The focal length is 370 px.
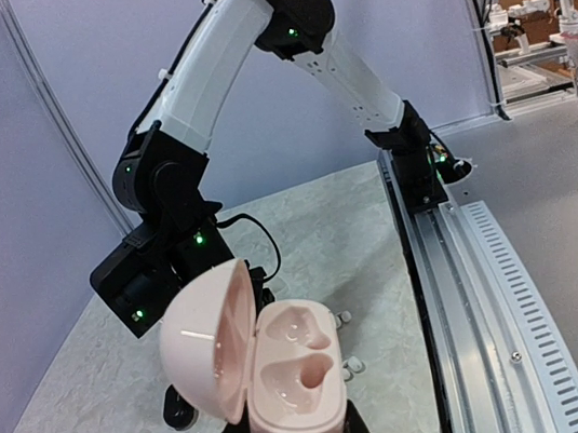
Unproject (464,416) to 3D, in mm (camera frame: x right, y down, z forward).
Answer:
(154, 176, 266)

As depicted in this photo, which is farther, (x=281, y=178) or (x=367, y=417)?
(x=281, y=178)

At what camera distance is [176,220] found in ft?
0.944

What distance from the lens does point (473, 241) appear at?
44.4cm

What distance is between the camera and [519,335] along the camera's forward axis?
304 millimetres

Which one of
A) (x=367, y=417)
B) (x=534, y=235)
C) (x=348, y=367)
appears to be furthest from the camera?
(x=534, y=235)

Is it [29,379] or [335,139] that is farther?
[335,139]

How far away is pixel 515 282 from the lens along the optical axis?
35.9 centimetres

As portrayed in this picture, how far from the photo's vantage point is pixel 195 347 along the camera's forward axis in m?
0.068

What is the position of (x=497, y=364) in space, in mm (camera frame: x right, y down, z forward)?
(198, 140, 291)

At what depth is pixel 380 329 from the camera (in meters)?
0.396

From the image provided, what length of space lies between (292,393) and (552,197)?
0.533 m

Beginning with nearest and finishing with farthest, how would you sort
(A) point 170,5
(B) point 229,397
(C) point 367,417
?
(B) point 229,397 → (C) point 367,417 → (A) point 170,5

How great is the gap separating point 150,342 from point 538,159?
0.720 meters

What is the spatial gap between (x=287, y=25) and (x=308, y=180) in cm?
52.6

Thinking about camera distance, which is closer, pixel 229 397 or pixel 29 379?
pixel 229 397

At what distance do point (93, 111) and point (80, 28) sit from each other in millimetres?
222

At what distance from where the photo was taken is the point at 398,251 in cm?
49.8

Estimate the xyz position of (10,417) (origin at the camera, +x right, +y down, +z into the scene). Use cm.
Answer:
(-53.3, 37.6, 48.6)

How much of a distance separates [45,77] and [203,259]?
864 millimetres

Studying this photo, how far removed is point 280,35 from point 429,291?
34.4 centimetres

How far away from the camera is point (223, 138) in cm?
84.6

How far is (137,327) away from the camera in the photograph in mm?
274
